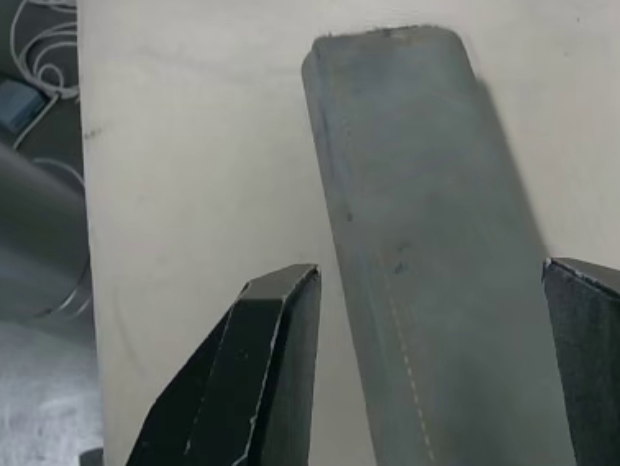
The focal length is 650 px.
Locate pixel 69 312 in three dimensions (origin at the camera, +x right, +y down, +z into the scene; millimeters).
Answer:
(-125, 41, 348)

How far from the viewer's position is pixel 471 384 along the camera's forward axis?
0.210 ft

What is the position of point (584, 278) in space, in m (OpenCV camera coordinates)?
(0.031, 0.005, 0.070)

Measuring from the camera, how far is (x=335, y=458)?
0.068 meters

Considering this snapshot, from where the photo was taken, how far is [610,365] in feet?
0.210

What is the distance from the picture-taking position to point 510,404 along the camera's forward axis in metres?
0.064

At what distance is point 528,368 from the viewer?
67mm

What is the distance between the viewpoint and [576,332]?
6.9cm

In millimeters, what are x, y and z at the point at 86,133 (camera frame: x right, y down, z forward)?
(-49, -22, 146)

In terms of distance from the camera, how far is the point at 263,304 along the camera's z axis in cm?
6.8

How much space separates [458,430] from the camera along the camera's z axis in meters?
0.061

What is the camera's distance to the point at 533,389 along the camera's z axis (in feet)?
0.216
